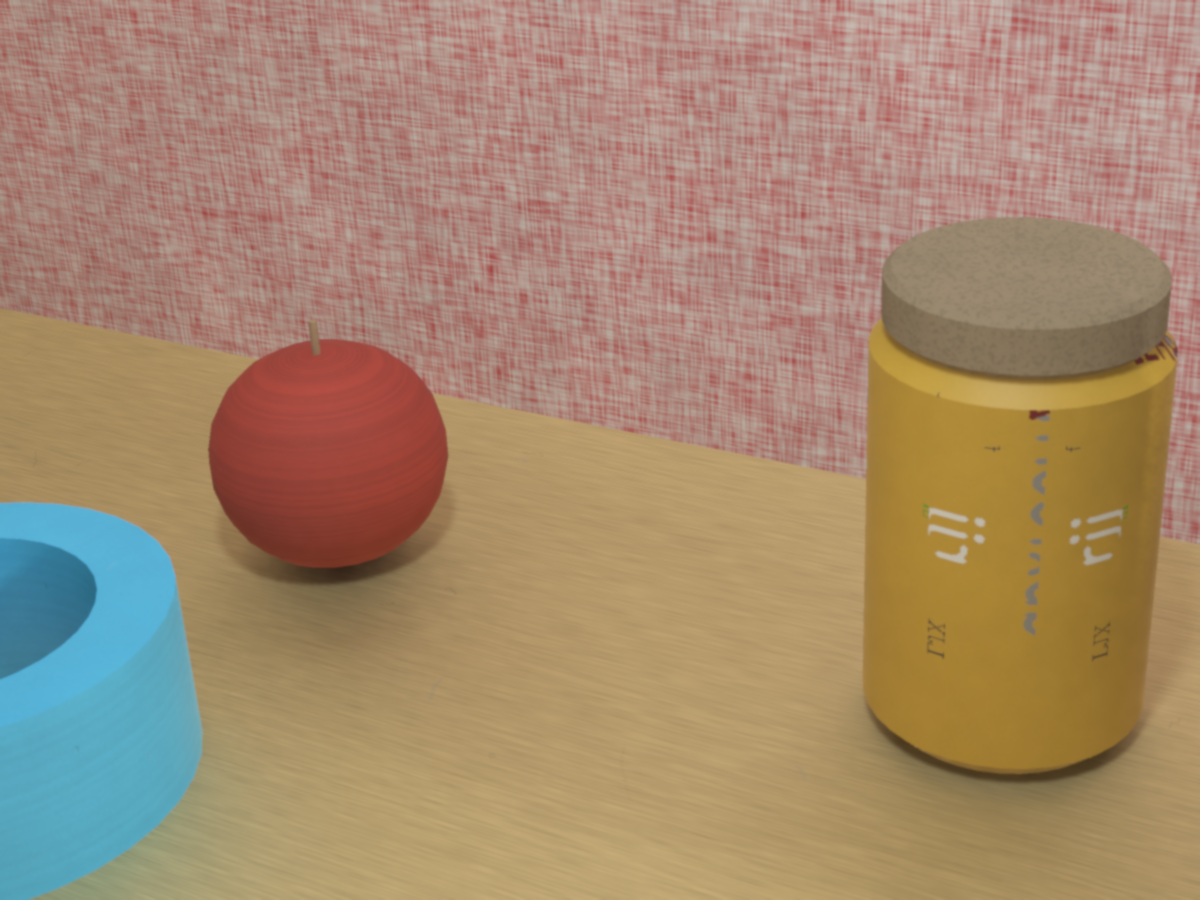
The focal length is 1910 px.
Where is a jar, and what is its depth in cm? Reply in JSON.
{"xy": [1015, 489], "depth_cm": 43.1}
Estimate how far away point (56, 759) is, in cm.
44.0
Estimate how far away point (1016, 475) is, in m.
0.429
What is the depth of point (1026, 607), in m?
0.444
